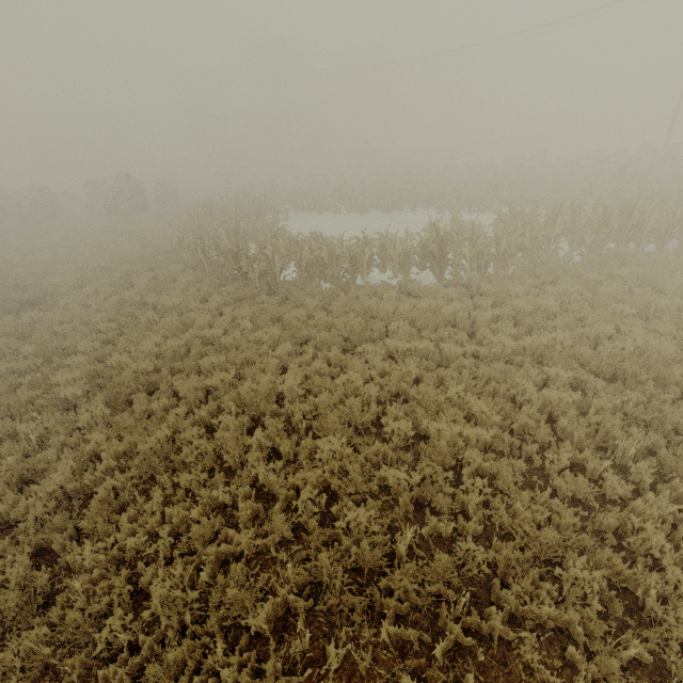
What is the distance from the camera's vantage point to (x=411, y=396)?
6992mm

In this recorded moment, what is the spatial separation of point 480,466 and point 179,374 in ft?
24.4

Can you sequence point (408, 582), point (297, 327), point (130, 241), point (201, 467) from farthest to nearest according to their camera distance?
point (130, 241)
point (297, 327)
point (201, 467)
point (408, 582)

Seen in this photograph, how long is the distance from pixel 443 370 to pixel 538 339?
2264mm

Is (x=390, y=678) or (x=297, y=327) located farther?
(x=297, y=327)

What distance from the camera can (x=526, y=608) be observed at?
381 centimetres

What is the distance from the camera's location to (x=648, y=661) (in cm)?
350

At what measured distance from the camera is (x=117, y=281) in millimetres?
14172

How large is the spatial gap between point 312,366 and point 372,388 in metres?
1.73

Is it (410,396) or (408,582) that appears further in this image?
(410,396)

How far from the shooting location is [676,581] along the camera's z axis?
3816 millimetres

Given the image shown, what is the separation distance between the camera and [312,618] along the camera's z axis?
4.15 metres

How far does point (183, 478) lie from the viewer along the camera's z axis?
5.47 metres

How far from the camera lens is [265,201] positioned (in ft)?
86.2

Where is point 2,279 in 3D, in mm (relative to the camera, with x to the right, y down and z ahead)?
(-18123, -3339, 18266)

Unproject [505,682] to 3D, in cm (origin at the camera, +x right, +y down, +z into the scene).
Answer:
(169, 352, 352)

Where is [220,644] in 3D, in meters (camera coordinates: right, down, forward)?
(-1.36, 3.40, 3.84)

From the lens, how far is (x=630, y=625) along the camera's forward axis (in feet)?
12.5

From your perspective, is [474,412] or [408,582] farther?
[474,412]

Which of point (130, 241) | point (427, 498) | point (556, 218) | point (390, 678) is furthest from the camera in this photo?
point (130, 241)
